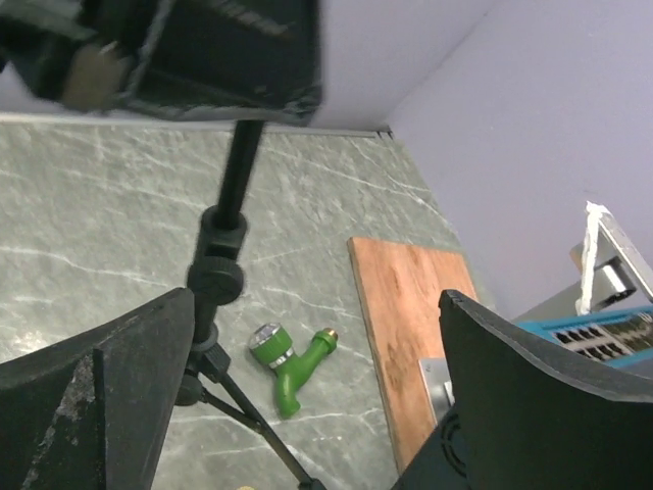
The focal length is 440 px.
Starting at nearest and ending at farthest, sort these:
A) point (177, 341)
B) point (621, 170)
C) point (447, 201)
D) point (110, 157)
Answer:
point (177, 341) → point (110, 157) → point (621, 170) → point (447, 201)

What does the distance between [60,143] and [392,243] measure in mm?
424

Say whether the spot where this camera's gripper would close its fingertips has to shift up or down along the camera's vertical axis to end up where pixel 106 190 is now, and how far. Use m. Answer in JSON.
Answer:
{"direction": "up", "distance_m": 0.074}

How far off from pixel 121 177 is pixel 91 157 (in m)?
0.04

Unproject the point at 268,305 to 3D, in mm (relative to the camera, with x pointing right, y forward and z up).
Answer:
(-64, 491, -67)

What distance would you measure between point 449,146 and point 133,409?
730 mm

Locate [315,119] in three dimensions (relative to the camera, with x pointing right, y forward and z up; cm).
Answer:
(-1.8, 74.0, 20.9)

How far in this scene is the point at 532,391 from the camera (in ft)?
0.26

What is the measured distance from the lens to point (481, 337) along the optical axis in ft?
0.35

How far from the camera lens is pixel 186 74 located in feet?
0.34

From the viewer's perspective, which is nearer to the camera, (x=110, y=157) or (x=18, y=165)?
(x=18, y=165)

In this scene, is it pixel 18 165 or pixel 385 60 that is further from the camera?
pixel 385 60

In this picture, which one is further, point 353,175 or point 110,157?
point 353,175

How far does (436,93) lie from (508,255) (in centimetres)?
30.4

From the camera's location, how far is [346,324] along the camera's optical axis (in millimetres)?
537

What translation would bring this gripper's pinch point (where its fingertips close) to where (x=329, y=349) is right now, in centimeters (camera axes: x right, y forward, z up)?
(0.7, 33.2, -9.5)

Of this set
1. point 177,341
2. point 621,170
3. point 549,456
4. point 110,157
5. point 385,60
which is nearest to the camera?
point 549,456

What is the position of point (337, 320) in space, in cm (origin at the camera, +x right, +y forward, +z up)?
(1.3, 53.1, -9.0)

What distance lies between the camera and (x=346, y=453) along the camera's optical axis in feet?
1.48

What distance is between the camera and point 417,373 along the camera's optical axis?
1.775 ft

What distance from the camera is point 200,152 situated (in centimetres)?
54.8

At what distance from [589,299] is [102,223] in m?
0.47

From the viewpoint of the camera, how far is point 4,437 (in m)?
0.06

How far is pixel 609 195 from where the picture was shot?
22.97 inches

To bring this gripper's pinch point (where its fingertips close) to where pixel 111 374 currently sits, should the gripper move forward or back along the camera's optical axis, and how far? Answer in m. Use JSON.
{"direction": "back", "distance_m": 0.055}

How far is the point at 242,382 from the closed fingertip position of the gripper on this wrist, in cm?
31.4

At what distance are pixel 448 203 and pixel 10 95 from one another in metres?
0.63
